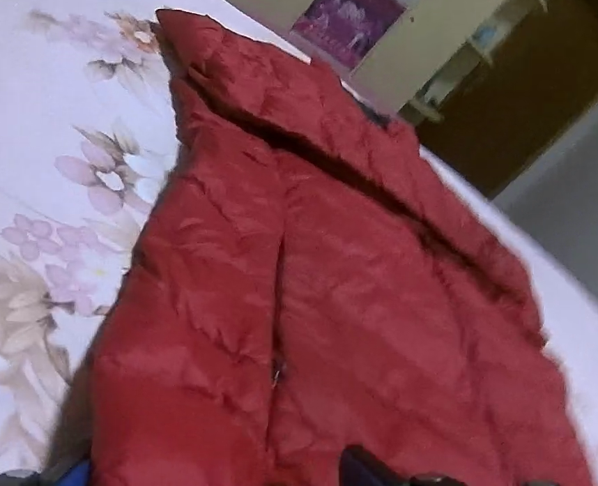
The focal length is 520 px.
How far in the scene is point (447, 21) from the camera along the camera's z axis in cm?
248.1

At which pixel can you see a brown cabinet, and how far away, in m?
[542,88], 3.100 m

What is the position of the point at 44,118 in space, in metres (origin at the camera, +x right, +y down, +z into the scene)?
(-0.133, -0.072, 0.254)

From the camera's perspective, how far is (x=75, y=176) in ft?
0.774

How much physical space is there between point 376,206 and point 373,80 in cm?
241.9

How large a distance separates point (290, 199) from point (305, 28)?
2.390 meters

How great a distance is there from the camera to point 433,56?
8.511 feet

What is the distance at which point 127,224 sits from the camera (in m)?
0.237

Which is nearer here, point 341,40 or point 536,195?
point 341,40

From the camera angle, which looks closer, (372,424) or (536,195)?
(372,424)

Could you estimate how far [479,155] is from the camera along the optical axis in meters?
3.404

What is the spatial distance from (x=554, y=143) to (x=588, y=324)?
9.390 feet

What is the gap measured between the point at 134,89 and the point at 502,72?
3.206m

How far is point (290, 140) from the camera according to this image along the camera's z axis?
39.9cm

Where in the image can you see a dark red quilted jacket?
(312, 276)

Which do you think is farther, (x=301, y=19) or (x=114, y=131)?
(x=301, y=19)

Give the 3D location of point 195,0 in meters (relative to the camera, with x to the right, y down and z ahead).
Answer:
(-0.121, -0.315, 0.616)

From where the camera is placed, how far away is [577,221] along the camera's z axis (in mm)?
2989

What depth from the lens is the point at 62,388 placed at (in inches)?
6.53
